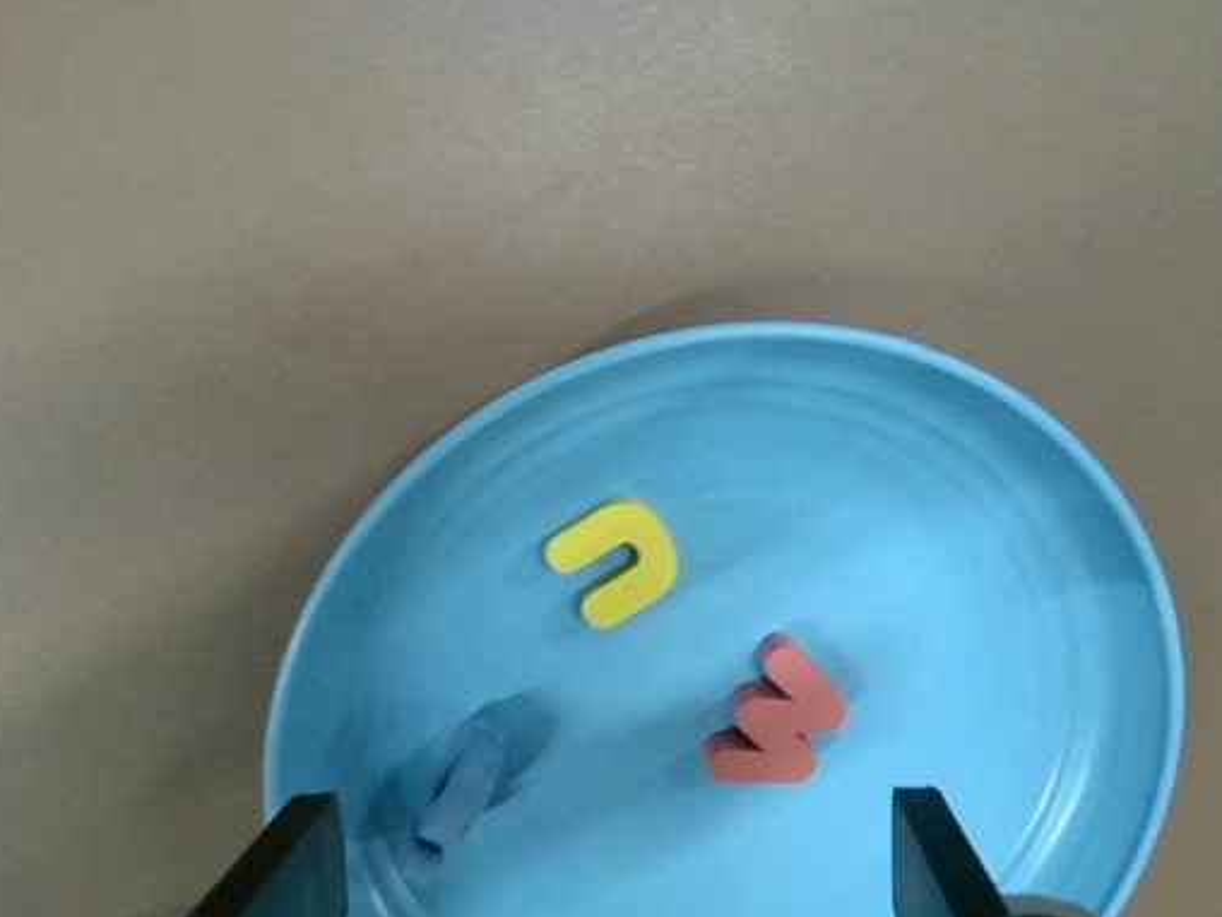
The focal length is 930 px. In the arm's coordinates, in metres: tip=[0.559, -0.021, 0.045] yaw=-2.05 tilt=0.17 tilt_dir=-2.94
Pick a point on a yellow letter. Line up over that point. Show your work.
Yellow letter: pixel (657, 557)
Spot straight below the gripper: (608, 679)
Error right in the picture ≈ 0.011 m
Error up in the picture ≈ 0.031 m
Picture right, in the arm's axes = (cos(yaw), sin(yaw)) = (cos(-2.05), sin(-2.05)) = (-0.461, -0.887)
Picture up, in the arm's axes = (-sin(yaw), cos(yaw)) = (0.887, -0.461)
Move = error right × picture right + error up × picture up = 0.011 × (-0.461, -0.887) + 0.031 × (0.887, -0.461) = (0.022, -0.024) m
New position = tip + move = (0.559, -0.021) + (0.022, -0.024) = (0.581, -0.045) m
Length of the move = √(0.022² + (-0.024)²) = 0.033 m
Lined up to begin with (within 0.02 m)? 0.033 ≥ 0.02, so no
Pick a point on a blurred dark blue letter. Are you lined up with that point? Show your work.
Blurred dark blue letter: pixel (467, 773)
Spot straight below the gripper: (608, 679)
Error right in the picture ≈ -0.031 m
Error up in the picture ≈ -0.013 m
Picture right, in the arm's axes = (cos(yaw), sin(yaw)) = (cos(-2.05), sin(-2.05)) = (-0.461, -0.887)
Picture up, in the arm's axes = (-sin(yaw), cos(yaw)) = (0.887, -0.461)
Move = error right × picture right + error up × picture up = -0.031 × (-0.461, -0.887) + (-0.013) × (0.887, -0.461) = (0.003, 0.033) m
New position = tip + move = (0.559, -0.021) + (0.003, 0.033) = (0.562, 0.012) m
Length of the move = √(0.003² + 0.033²) = 0.033 m
Lined up (within 0.02 m)? 0.033 ≥ 0.02, so no
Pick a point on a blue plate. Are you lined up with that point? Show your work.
Blue plate: pixel (944, 511)
Spot straight below the gripper: (608, 679)
Error right in the picture ≈ 0.075 m
Error up in the picture ≈ 0.036 m
Picture right, in the arm's axes = (cos(yaw), sin(yaw)) = (cos(-2.05), sin(-2.05)) = (-0.461, -0.887)
Picture up, in the arm's axes = (-sin(yaw), cos(yaw)) = (0.887, -0.461)
Move = error right × picture right + error up × picture up = 0.075 × (-0.461, -0.887) + 0.036 × (0.887, -0.461) = (-0.003, -0.083) m
New position = tip + move = (0.559, -0.021) + (-0.003, -0.083) = (0.556, -0.104) m
Length of the move = √((-0.003)² + (-0.083)²) = 0.083 m
Lined up (within 0.02 m)? 0.083 ≥ 0.02, so no
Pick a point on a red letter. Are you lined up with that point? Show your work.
Red letter: pixel (778, 713)
Spot straight below the gripper: (608, 679)
Error right in the picture ≈ 0.038 m
Error up in the picture ≈ -0.010 m
Picture right, in the arm's axes = (cos(yaw), sin(yaw)) = (cos(-2.05), sin(-2.05)) = (-0.461, -0.887)
Picture up, in the arm's axes = (-sin(yaw), cos(yaw)) = (0.887, -0.461)
Move = error right × picture right + error up × picture up = 0.038 × (-0.461, -0.887) + (-0.010) × (0.887, -0.461) = (-0.026, -0.029) m
New position = tip + move = (0.559, -0.021) + (-0.026, -0.029) = (0.533, -0.050) m
Length of the move = √((-0.026)² + (-0.029)²) = 0.039 m
Lined up (within 0.02 m)? 0.039 ≥ 0.02, so no
